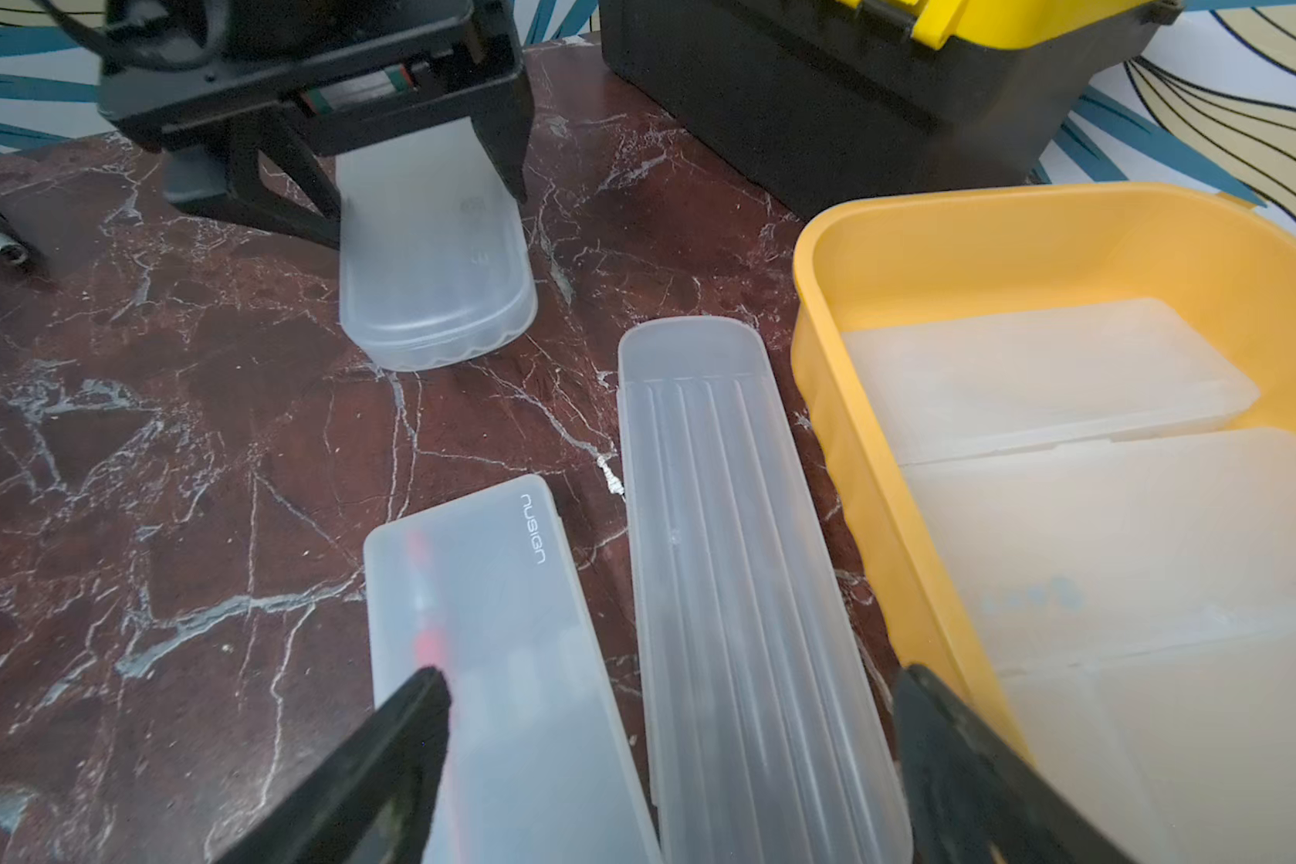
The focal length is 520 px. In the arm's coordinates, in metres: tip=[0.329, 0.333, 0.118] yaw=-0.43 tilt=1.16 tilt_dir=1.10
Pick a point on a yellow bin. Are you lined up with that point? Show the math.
Yellow bin: pixel (955, 255)
Going straight down, the gripper lands at: (644, 761)
Gap right in the picture: about 0.150 m
Gap up in the picture: about 0.199 m
Picture right, in the arm's axes = (cos(yaw), sin(yaw)) = (cos(-0.43), sin(-0.43)) = (0.909, -0.417)
Picture up, in the arm's axes = (-sin(yaw), cos(yaw)) = (0.417, 0.909)
Move = gap right * picture right + gap up * picture up = 0.150 * (0.909, -0.417) + 0.199 * (0.417, 0.909) = (0.219, 0.118) m
New position = tip + move = (0.329, 0.333) + (0.219, 0.118) = (0.548, 0.451) m
Distance to move = sqrt(0.219^2 + 0.118^2) = 0.249 m
Lined up (within 0.02 m)? 0.249 >= 0.02, so no
